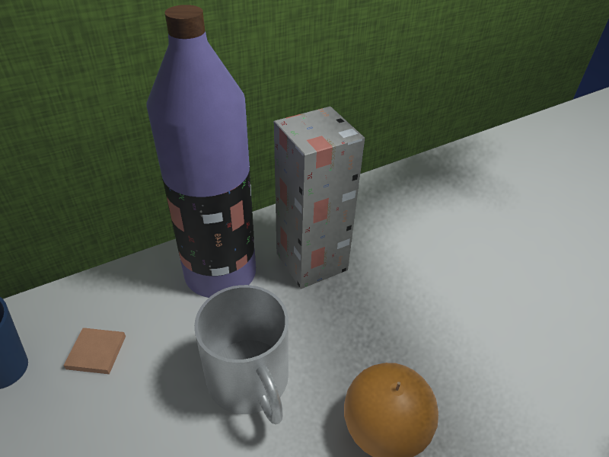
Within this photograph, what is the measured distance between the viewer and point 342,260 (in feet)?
1.95

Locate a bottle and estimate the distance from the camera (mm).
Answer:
[203, 157], 440 mm

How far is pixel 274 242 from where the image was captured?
25.45 inches

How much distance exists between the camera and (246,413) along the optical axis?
1.562 feet

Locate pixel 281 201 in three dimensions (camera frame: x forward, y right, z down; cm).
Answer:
(55.3, -2.6, -3.0)

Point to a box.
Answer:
(316,193)

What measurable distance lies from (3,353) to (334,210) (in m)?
0.35

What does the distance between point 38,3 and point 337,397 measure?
0.57m

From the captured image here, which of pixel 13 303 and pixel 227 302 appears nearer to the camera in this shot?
pixel 227 302

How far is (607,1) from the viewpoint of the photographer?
1.17m

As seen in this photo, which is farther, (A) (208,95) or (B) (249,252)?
(B) (249,252)

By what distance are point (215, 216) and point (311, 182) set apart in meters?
0.10

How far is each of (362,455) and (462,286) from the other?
24.4 centimetres

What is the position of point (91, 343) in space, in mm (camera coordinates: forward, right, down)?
(521, -224, 121)

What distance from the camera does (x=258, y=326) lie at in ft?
1.68

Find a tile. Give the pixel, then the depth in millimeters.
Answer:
[95, 351], 514 millimeters

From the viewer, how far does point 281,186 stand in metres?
0.54

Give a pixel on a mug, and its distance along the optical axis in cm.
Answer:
(243, 337), 52.7 cm

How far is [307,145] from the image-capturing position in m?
0.47

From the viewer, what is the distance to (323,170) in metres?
0.48
